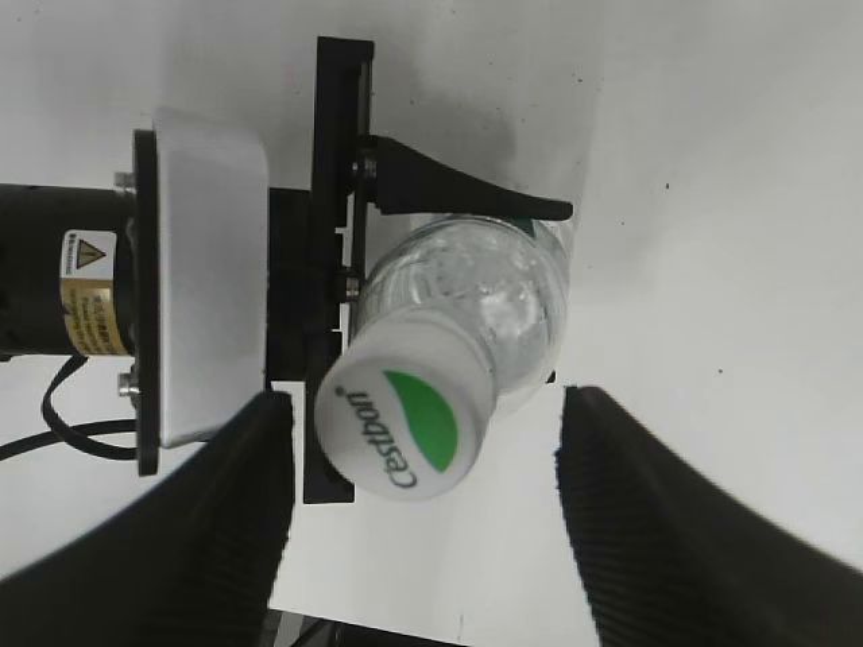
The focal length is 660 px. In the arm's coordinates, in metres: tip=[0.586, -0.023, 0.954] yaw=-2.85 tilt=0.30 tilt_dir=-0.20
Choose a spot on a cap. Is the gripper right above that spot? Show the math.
Cap: pixel (403, 418)
Where the gripper would land: (428, 436)
Error right in the picture ≈ -0.004 m
Error up in the picture ≈ 0.005 m
Picture right, in the arm's axes = (cos(yaw), sin(yaw)) = (cos(-2.85), sin(-2.85)) = (-0.958, -0.287)
Picture up, in the arm's axes = (-sin(yaw), cos(yaw)) = (0.287, -0.958)
Move = error right * picture right + error up * picture up = -0.004 * (-0.958, -0.287) + 0.005 * (0.287, -0.958) = (0.005, -0.004) m
New position = tip + move = (0.586, -0.023) + (0.005, -0.004) = (0.591, -0.027) m
Distance to move = sqrt(0.005^2 + (-0.004)^2) = 0.006 m
Lined up (within 0.02 m)? 0.006 < 0.02, so yes
